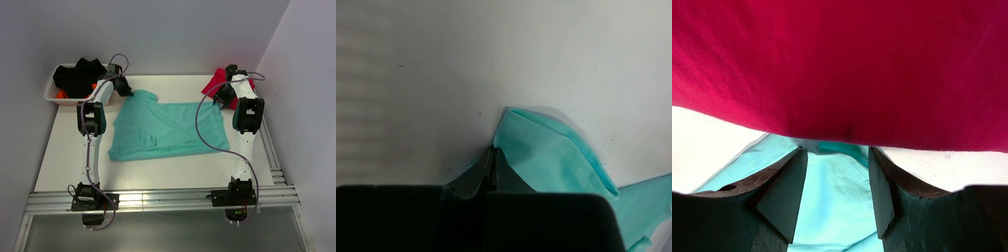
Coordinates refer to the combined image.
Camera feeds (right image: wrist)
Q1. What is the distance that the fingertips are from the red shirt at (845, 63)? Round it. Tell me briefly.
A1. Measured from the fingertips, the red shirt at (845, 63) is 3 inches away.

